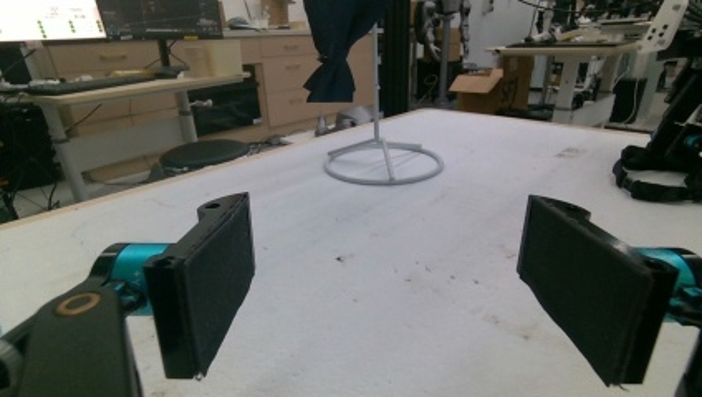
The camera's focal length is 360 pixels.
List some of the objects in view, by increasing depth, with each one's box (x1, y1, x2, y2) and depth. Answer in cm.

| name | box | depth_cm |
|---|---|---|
| white desk | [0, 111, 702, 397] | 21.5 |
| dark blue cloth | [305, 0, 389, 103] | 30.2 |
| gray metal stand | [325, 26, 444, 185] | 47.8 |
| black round stool | [159, 139, 250, 177] | 122.4 |
| black keyboard | [25, 74, 156, 96] | 124.5 |
| white desk | [30, 76, 243, 202] | 153.5 |
| cardboard box | [450, 56, 533, 114] | 209.4 |
| wooden drawer cabinet | [48, 41, 159, 76] | 213.7 |
| white desk | [490, 43, 636, 126] | 214.1 |
| wooden drawer cabinet | [260, 35, 318, 58] | 275.2 |
| wooden drawer cabinet | [263, 56, 320, 93] | 289.5 |
| wooden drawer cabinet | [267, 89, 321, 126] | 299.7 |
| gray metal stand | [435, 13, 454, 109] | 347.7 |
| cardboard box | [422, 26, 462, 61] | 354.0 |

